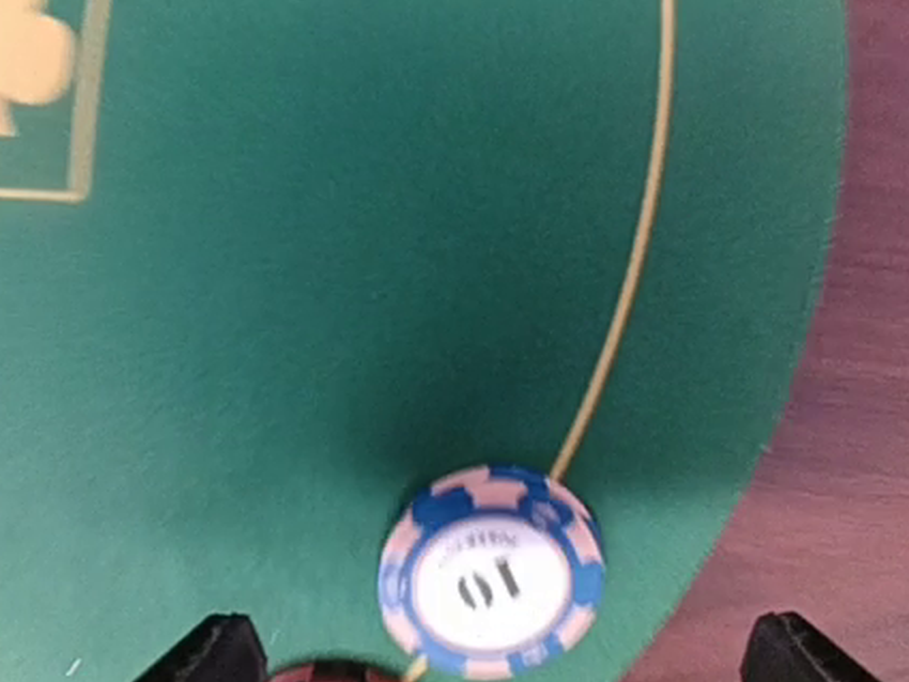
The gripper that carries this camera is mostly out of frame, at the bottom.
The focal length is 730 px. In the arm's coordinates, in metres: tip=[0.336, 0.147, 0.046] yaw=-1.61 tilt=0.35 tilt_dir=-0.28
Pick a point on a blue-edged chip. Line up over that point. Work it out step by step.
Blue-edged chip: pixel (492, 561)
Spot straight below the gripper: (489, 578)
Offset right in the image ≈ 0.001 m
Offset up in the image ≈ 0.003 m
Image right, in the arm's axes = (cos(yaw), sin(yaw)) = (cos(-1.61), sin(-1.61)) = (-0.039, -0.999)
Image up, in the arm's axes = (-sin(yaw), cos(yaw)) = (0.999, -0.039)
Move = offset right × image right + offset up × image up = 0.001 × (-0.039, -0.999) + 0.003 × (0.999, -0.039) = (0.003, -0.001) m
Target = tip + move = (0.336, 0.147) + (0.003, -0.001) = (0.339, 0.146) m
Length of the move = √(0.003² + (-0.001)²) = 0.003 m
Already lined up (within 0.02 m)? 0.003 < 0.02, so yes
